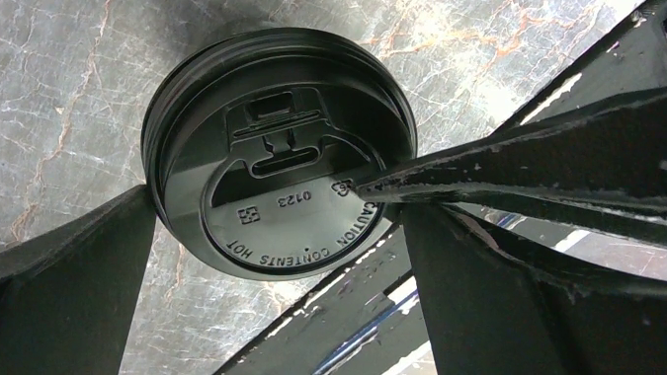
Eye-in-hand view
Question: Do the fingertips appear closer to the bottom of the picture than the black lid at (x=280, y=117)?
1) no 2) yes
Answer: 2)

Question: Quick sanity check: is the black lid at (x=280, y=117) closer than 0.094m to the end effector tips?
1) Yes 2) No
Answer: 1)

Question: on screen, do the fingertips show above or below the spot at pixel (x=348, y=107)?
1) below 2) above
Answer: 1)

